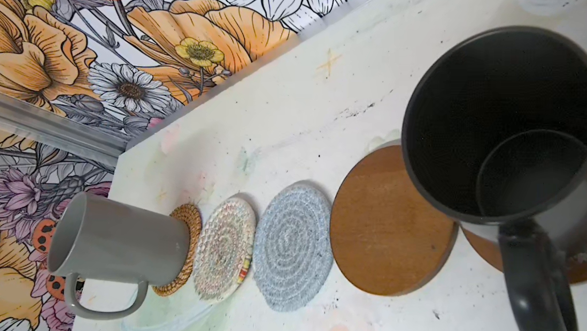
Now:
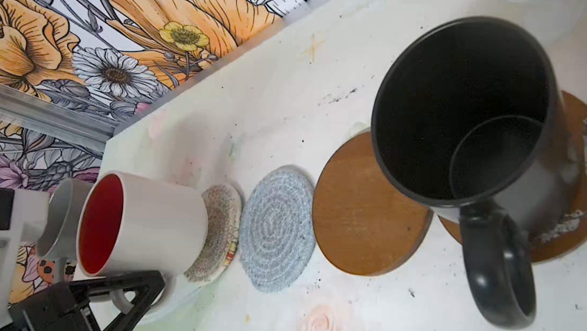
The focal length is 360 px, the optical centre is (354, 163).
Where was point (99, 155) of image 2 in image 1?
[111, 170]
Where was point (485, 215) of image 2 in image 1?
[525, 233]
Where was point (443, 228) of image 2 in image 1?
[470, 247]
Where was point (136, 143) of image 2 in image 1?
[148, 157]
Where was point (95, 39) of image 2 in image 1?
[112, 54]
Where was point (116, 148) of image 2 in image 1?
[128, 162]
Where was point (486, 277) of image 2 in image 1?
[529, 301]
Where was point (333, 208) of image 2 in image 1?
[352, 225]
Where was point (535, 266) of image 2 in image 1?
[573, 288]
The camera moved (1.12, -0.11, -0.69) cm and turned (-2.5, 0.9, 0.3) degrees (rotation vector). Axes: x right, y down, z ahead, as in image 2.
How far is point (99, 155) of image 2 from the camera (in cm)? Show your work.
In image 1: (111, 170)
Lens distortion: small
Corrected for the turn = (111, 170) rotated by (2.5, -0.9, -0.3) degrees = (103, 156)
Disparity in x = 103 - 99 = 4 px, too small to triangulate
Depth by eye: about 73.6 cm
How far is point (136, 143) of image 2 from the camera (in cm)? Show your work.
In image 1: (148, 157)
Lens distortion: small
Corrected for the turn = (148, 157) rotated by (2.5, -0.9, -0.3) degrees = (140, 142)
Disparity in x = 140 - 136 = 4 px, too small to triangulate
Depth by eye: about 60.5 cm
